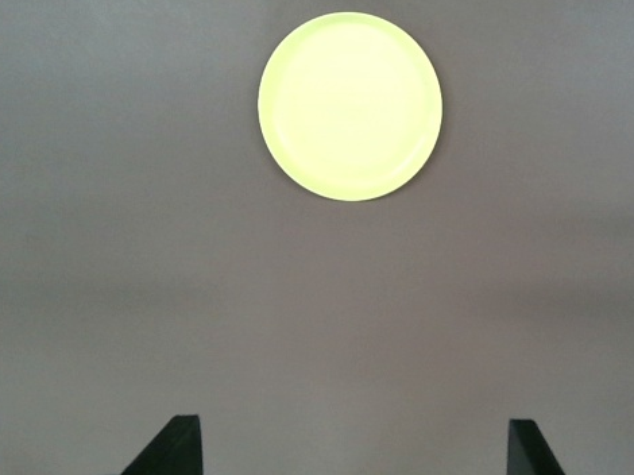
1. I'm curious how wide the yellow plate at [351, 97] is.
19 centimetres.
